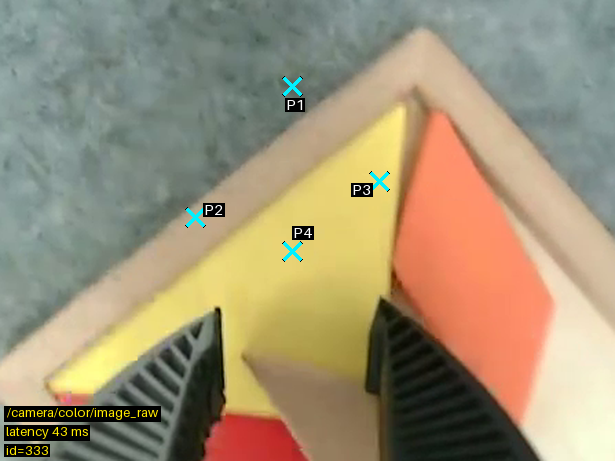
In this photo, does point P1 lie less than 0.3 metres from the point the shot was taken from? Yes.
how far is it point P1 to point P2 approx 0.037 metres
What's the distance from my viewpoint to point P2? Maybe 0.134 metres.
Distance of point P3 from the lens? It's 0.133 metres away.
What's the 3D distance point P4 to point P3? I get 0.024 metres.
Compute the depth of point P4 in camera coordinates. Maybe 0.133 metres.
